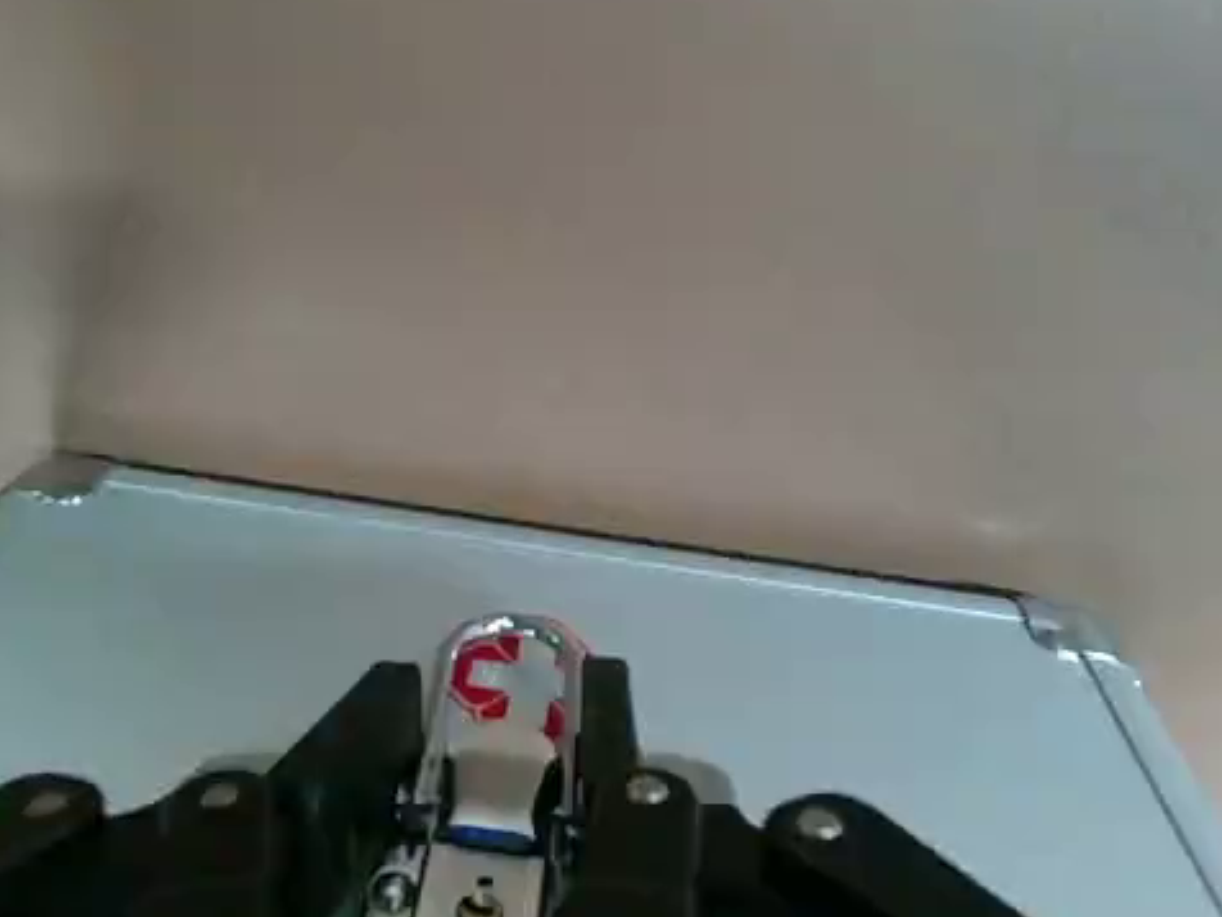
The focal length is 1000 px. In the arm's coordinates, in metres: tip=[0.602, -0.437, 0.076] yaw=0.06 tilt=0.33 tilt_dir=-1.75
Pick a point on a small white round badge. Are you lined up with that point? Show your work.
Small white round badge: at (499, 676)
Spot straight below the gripper: (496, 709)
Gap right in the picture: about -0.001 m
Gap up in the picture: about -0.004 m
Picture right, in the arm's axes = (cos(yaw), sin(yaw)) = (cos(0.06), sin(0.06)) = (0.998, 0.060)
Picture up, in the arm's axes = (-sin(yaw), cos(yaw)) = (-0.060, 0.998)
Move = gap right * picture right + gap up * picture up = -0.001 * (0.998, 0.060) + (-0.004) * (-0.060, 0.998) = (-0.001, -0.004) m
Target = tip + move = (0.602, -0.437) + (-0.001, -0.004) = (0.601, -0.441) m
Distance to move = sqrt((-0.001)^2 + (-0.004)^2) = 0.004 m
Lined up (within 0.02 m)? 0.004 < 0.02, so yes
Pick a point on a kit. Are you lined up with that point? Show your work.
Kit: at (830, 656)
Spot straight below the gripper: (496, 709)
Gap right in the picture: about 0.060 m
Gap up in the picture: about -0.020 m (measured in the arm's xy plane; from this camera angle, the point appears above the landing spot)
Picture right, in the arm's axes = (cos(yaw), sin(yaw)) = (cos(0.06), sin(0.06)) = (0.998, 0.060)
Picture up, in the arm's axes = (-sin(yaw), cos(yaw)) = (-0.060, 0.998)
Move = gap right * picture right + gap up * picture up = 0.060 * (0.998, 0.060) + (-0.020) * (-0.060, 0.998) = (0.061, -0.016) m
Target = tip + move = (0.602, -0.437) + (0.061, -0.016) = (0.663, -0.453) m
Distance to move = sqrt(0.061^2 + (-0.016)^2) = 0.063 m
Lined up (within 0.02 m)? 0.063 >= 0.02, so no
